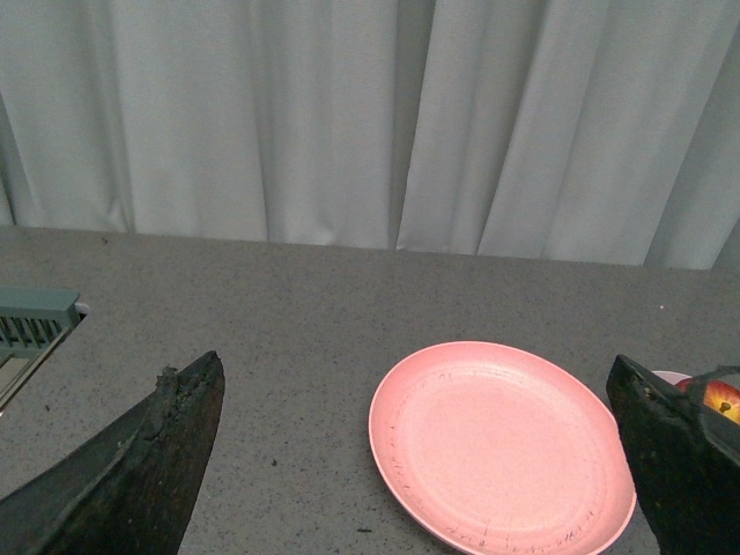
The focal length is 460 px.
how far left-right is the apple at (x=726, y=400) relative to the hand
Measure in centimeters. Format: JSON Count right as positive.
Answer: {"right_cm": 29.1}
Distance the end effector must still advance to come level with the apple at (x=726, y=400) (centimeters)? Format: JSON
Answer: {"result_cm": 20.5}
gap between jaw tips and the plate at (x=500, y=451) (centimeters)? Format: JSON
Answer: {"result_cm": 34.6}
